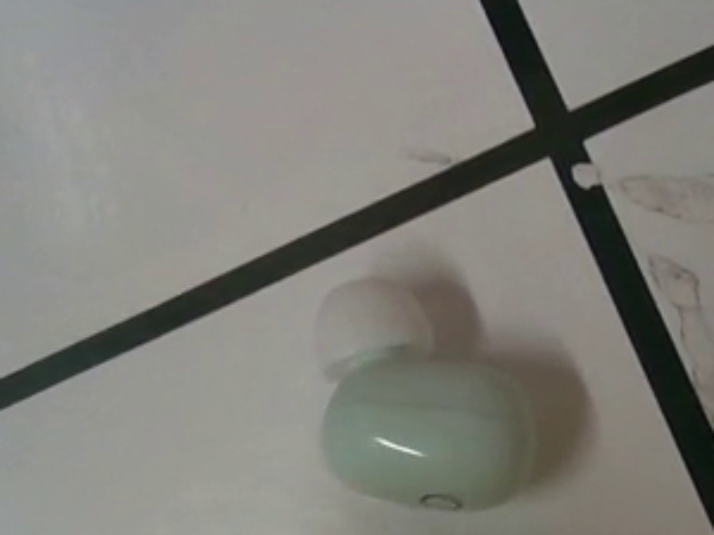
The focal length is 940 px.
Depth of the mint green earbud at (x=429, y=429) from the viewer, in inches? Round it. 3 inches
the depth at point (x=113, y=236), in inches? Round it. 5 inches
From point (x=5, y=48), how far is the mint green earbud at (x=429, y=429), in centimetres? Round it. 8 centimetres
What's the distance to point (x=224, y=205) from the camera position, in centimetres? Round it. 12 centimetres
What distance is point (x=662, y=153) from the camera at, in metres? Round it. 0.10 metres
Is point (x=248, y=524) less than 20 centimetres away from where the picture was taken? yes
